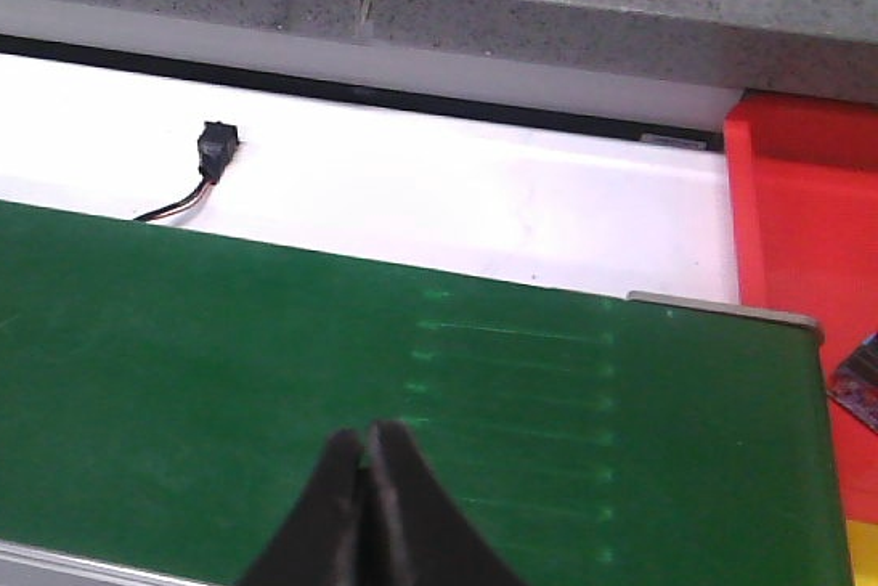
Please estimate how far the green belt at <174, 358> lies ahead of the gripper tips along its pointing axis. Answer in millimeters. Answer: Looks like 191mm.
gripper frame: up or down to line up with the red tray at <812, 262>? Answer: In the gripper frame, pointing straight at the red tray at <812, 262> requires the gripper to move down.
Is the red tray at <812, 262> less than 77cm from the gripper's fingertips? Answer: yes
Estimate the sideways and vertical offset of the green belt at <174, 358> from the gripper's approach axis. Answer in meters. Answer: Move the gripper 0.080m to the left and 0.075m down.
